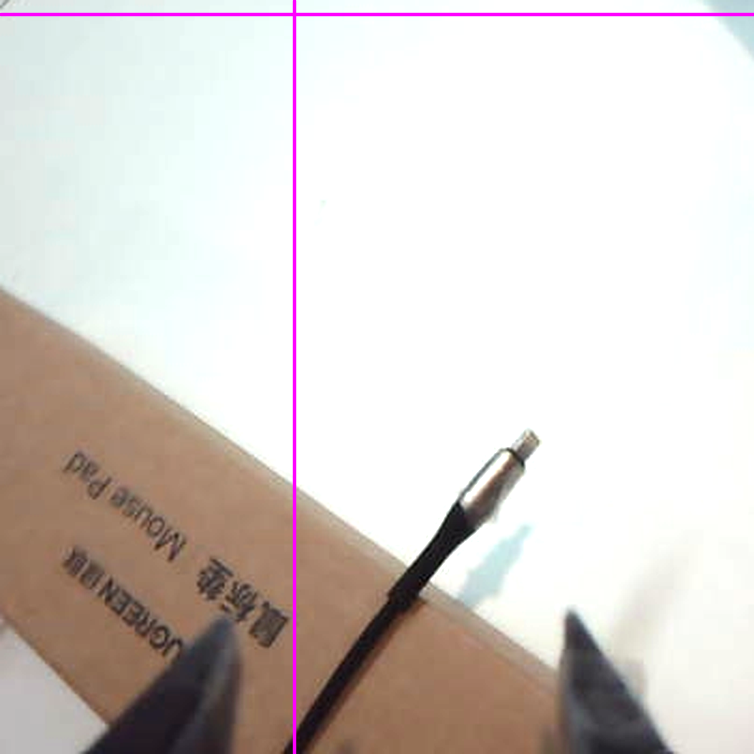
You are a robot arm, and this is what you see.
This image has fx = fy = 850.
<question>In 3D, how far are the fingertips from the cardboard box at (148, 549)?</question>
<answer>15.3 cm</answer>
